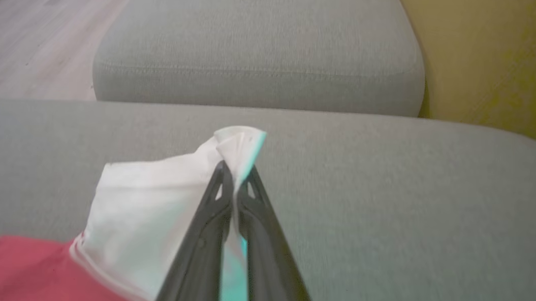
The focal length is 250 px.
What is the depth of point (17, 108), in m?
0.303
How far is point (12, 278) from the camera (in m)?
0.154
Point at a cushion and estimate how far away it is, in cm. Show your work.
Pixel: (264, 26)
Opposite edges: (119, 16), (412, 31)
Span in the image = √((412 - 119)² + (31 - 16)²) = 293 px
Physical span ≈ 49.5 cm
Distance from the camera = focal length × physical span / span in the image = 250 × 49.5 / 293 = 42.2 cm
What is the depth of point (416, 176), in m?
0.208
